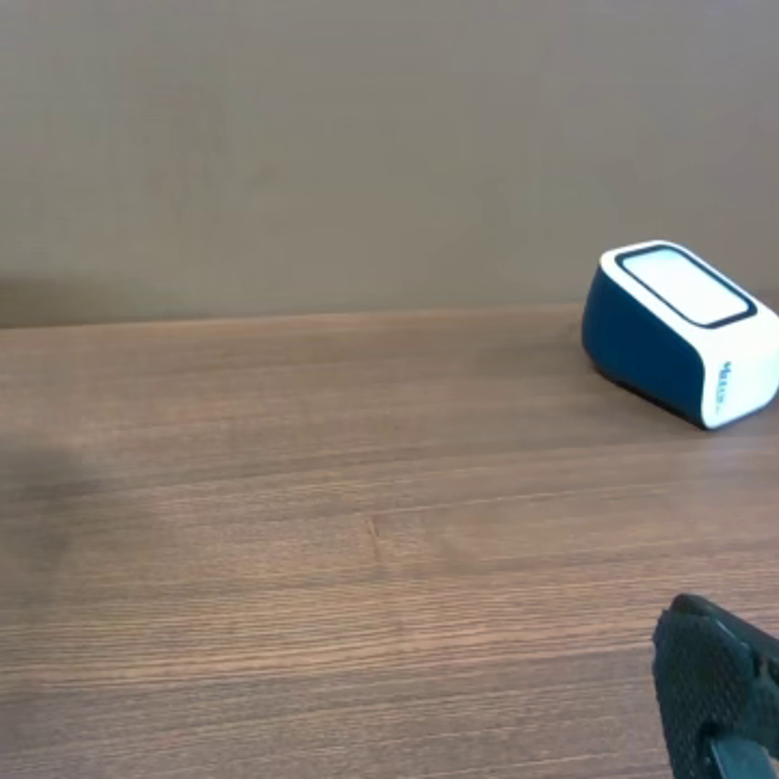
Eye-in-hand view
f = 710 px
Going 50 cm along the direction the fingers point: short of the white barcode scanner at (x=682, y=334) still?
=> Nope.
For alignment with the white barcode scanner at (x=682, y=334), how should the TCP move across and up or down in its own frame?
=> 25.1 cm to the right and 9.3 cm down.
